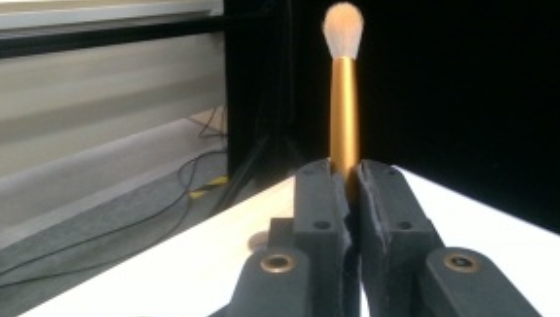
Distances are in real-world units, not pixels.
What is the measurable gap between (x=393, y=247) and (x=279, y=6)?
1366mm

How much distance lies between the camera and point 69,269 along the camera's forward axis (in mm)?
1338

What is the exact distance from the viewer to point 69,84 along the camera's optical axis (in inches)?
53.45

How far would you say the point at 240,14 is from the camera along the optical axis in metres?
1.28

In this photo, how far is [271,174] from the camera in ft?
5.47

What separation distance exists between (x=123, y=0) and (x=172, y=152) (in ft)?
2.54

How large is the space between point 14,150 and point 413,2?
1212 millimetres

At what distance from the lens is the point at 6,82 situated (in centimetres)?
121.9

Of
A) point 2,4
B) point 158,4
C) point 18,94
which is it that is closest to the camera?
point 2,4

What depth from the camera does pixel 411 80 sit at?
1122 millimetres

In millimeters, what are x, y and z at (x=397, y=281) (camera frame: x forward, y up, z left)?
(75, -22, -22)

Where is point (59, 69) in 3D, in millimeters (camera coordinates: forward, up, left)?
(1320, 270, 664)

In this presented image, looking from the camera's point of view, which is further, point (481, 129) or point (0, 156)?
point (0, 156)

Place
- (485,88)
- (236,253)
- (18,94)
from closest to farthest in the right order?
1. (236,253)
2. (485,88)
3. (18,94)

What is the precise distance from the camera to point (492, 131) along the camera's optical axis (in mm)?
997

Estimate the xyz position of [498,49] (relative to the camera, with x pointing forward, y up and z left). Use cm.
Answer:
(94.0, 25.0, -50.2)

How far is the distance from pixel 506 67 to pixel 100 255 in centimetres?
131.2

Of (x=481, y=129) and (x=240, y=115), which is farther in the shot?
(x=240, y=115)

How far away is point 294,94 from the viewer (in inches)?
58.59

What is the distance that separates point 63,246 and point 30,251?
94 mm

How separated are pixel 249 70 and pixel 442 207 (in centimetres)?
98.2

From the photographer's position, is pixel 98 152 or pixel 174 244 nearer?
pixel 174 244

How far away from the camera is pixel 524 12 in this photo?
0.88 meters
